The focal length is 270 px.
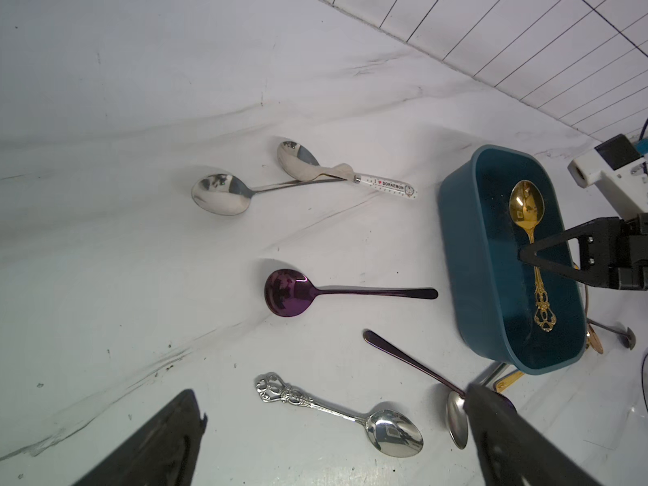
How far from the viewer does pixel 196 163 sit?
0.799ft

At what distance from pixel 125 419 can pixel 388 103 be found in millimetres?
404

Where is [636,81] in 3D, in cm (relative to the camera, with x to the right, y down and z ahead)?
(56.8, -27.7, 48.9)

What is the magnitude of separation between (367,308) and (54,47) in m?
0.34

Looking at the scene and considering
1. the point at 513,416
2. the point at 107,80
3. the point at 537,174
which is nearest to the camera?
the point at 513,416

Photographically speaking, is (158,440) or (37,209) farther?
(37,209)

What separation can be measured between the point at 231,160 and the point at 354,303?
0.586 ft

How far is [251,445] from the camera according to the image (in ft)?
0.71

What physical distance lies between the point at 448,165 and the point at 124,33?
387 mm

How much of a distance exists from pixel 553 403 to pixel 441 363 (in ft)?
0.71

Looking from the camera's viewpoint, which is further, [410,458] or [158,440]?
[410,458]

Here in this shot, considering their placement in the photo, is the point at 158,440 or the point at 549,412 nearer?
the point at 158,440

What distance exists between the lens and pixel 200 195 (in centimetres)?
22.6

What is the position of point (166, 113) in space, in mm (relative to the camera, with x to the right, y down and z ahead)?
(-138, -107, 242)

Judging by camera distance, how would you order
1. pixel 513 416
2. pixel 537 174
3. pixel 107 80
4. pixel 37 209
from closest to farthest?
pixel 513 416, pixel 37 209, pixel 107 80, pixel 537 174

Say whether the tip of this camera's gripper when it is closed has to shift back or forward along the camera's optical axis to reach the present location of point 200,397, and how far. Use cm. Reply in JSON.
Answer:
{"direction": "forward", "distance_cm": 11.4}

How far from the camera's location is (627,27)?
399 mm

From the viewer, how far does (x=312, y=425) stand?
0.786ft

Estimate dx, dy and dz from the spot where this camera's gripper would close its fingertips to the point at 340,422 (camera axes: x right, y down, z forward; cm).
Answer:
(1.4, 10.4, 15.6)

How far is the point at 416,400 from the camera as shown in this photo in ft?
0.94

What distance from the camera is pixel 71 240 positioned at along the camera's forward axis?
19.7 cm

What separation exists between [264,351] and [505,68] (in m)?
0.56

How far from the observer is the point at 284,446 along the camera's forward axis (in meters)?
0.23

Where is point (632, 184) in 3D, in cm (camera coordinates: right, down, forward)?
(28.9, -5.2, 25.1)

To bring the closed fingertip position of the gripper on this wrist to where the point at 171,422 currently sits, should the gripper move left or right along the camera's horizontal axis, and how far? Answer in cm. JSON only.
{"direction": "left", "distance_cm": 4.9}

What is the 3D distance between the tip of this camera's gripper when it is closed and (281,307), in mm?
148

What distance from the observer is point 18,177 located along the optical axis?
192mm
